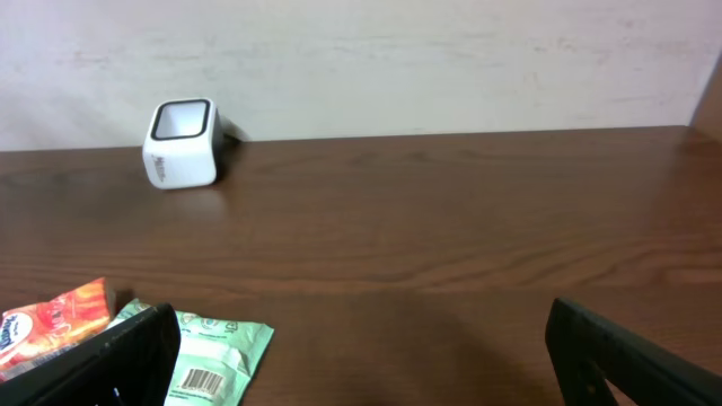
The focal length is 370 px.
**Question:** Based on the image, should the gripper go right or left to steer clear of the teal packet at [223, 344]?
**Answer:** right

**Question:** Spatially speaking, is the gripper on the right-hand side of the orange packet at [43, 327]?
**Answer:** yes

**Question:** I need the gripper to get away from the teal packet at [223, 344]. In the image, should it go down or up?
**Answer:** up

